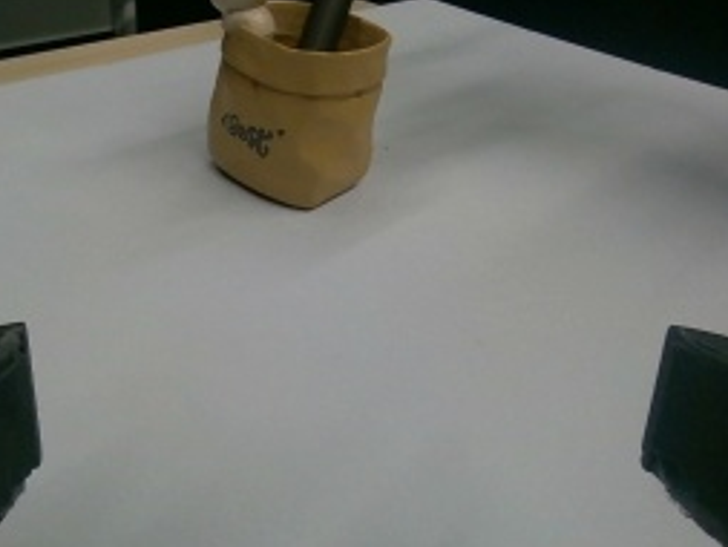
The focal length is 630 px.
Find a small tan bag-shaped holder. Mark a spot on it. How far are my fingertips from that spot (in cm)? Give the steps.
Where the fingertips would meet: pixel (341, 341), depth ≈ 11.2 cm
Small tan bag-shaped holder: pixel (294, 96), depth ≈ 27.1 cm
Forward = object depth − fingertip depth = 27.1 − 11.2 = 15.9 cm
Right of the fingertips ≈ -0.5 cm
Down from the fingertips ≈ -9.7 cm
Distance = √(forward² + right² + down²) = √(15.9² + (-0.5)² + (-9.7)²) = 18.6 cm
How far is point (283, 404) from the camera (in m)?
0.209
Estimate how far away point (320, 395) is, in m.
0.214
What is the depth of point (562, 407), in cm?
22.0
